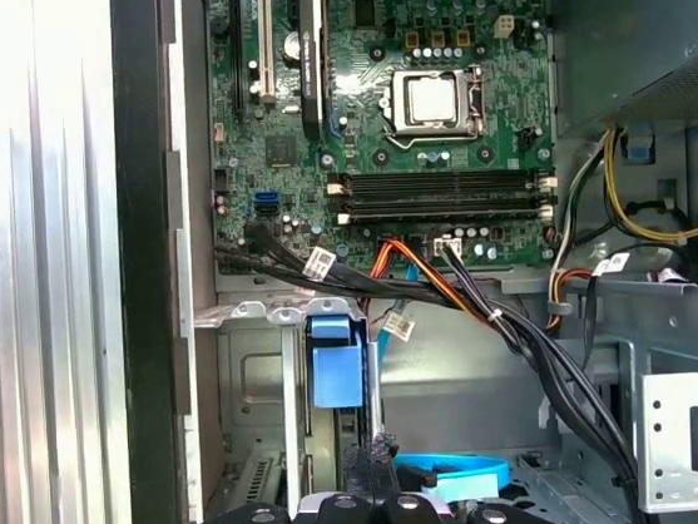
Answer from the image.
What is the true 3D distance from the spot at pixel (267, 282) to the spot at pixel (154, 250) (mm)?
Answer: 171 mm
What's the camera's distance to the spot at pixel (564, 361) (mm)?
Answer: 285 mm
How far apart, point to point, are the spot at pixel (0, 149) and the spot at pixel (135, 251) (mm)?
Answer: 254 mm
